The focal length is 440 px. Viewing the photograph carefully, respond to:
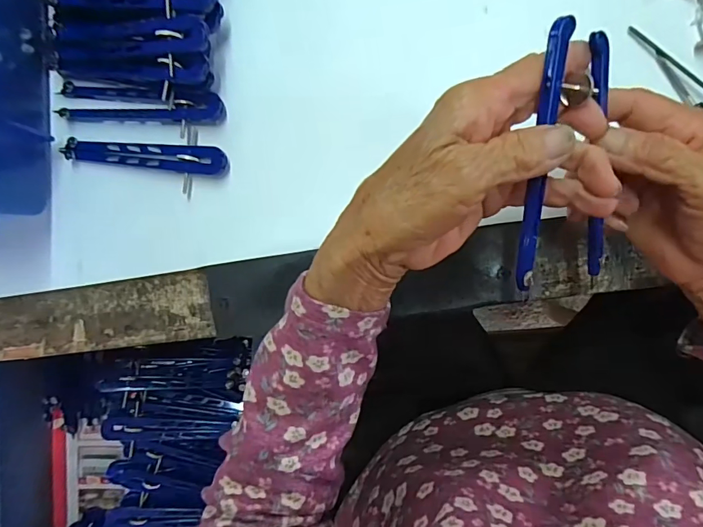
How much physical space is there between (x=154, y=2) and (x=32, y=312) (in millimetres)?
235

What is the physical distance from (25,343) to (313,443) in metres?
0.247

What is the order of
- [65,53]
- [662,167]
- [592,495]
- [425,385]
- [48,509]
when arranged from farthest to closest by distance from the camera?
[48,509] > [425,385] > [65,53] > [592,495] > [662,167]

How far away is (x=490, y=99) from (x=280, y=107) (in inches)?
8.27

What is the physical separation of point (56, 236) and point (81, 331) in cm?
7.3

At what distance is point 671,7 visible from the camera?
280 mm

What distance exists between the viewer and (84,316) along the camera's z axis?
1.113 feet

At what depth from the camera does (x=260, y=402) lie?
0.230 m

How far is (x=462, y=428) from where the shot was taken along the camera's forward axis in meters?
0.307

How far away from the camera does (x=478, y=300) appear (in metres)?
0.286

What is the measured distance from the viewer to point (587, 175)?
0.633ft

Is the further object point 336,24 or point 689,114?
point 336,24

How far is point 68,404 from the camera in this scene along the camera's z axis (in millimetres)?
514

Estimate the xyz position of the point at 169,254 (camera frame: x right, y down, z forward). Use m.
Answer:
(-0.136, -0.007, 0.348)

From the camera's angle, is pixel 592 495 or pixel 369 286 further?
pixel 592 495

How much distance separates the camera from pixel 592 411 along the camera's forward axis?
0.284m

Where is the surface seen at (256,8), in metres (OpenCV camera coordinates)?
(-0.068, -0.184, 0.327)

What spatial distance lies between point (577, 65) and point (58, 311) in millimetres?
371

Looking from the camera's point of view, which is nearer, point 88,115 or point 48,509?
point 88,115

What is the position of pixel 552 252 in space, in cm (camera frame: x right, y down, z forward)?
(13.7, -0.7, 29.1)

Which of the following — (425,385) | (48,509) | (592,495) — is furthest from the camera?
(48,509)

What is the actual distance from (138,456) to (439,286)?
33.7cm

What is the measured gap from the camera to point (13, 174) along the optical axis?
0.305 metres
